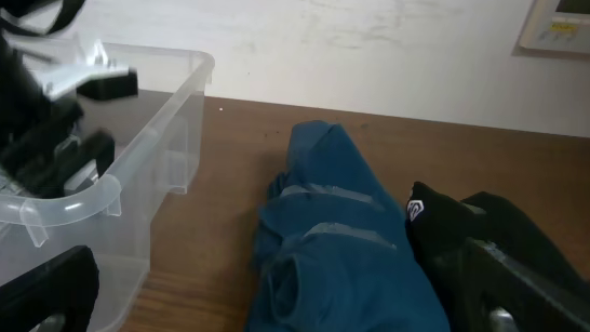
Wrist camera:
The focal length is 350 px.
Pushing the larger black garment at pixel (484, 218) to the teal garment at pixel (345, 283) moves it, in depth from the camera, closer
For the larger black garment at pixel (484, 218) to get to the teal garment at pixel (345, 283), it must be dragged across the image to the left.
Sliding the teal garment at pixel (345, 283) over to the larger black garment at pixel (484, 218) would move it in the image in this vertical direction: up.
